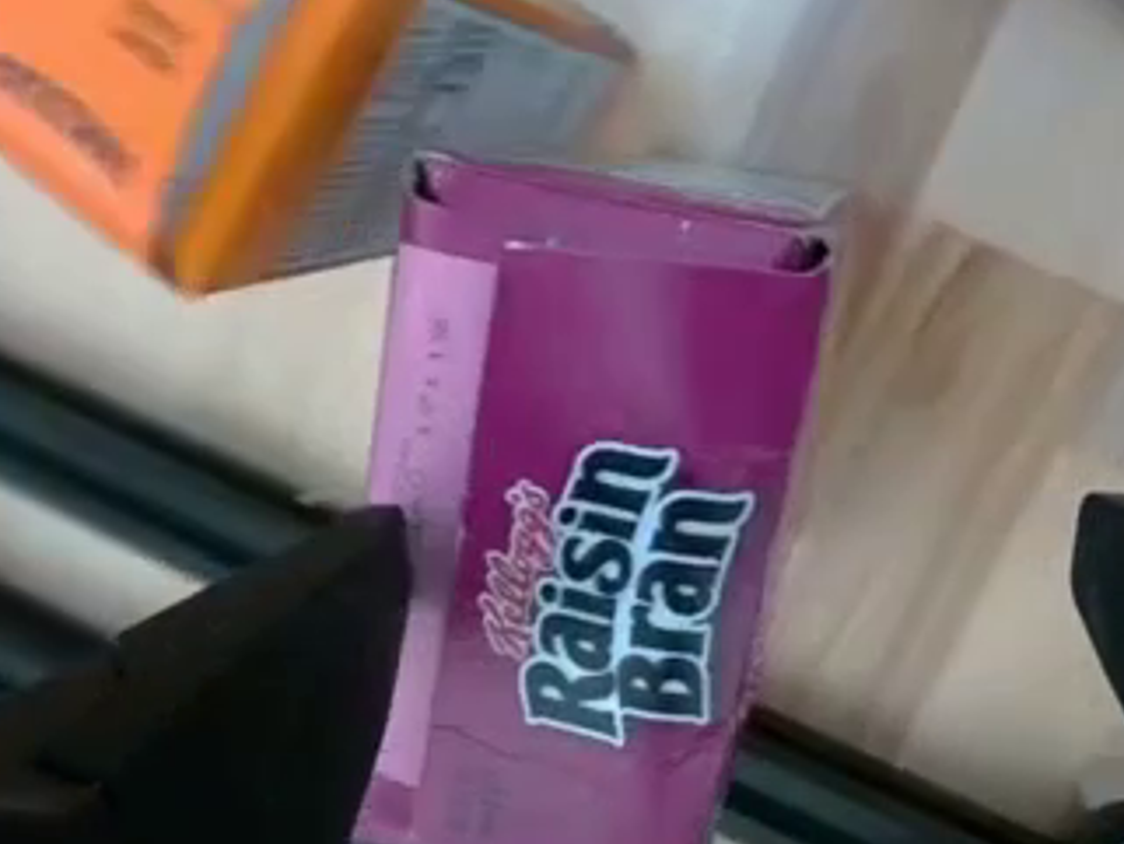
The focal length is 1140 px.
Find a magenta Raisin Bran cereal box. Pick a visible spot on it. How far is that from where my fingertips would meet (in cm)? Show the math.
Where the fingertips would meet: at (738, 555), depth ≈ 11.0 cm
Magenta Raisin Bran cereal box: at (604, 295), depth ≈ 10.3 cm
Forward = object depth - fingertip depth = 10.3 - 11.0 = -0.7 cm
Right of the fingertips ≈ -1.3 cm
Down from the fingertips ≈ -2.5 cm
Total distance = sqrt(forward^2 + right^2 + down^2) = sqrt((-0.7)^2 + (-1.3)^2 + (-2.5)^2) = 2.9 cm
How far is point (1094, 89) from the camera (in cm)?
21.0
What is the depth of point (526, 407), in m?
0.106
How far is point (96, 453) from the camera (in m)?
0.241
